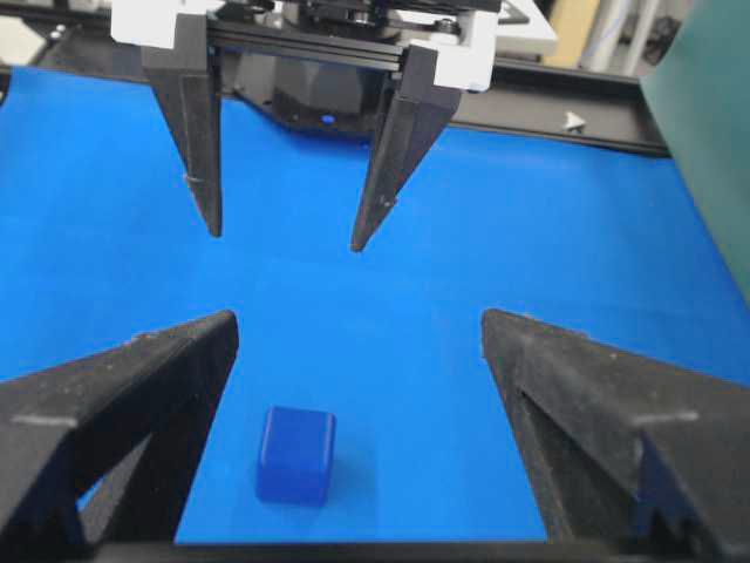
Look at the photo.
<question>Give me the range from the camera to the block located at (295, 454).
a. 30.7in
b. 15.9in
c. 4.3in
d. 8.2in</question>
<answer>b.</answer>
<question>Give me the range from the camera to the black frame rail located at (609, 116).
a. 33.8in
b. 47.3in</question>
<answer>a.</answer>
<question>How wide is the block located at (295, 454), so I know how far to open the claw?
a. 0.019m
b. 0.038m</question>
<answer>b.</answer>
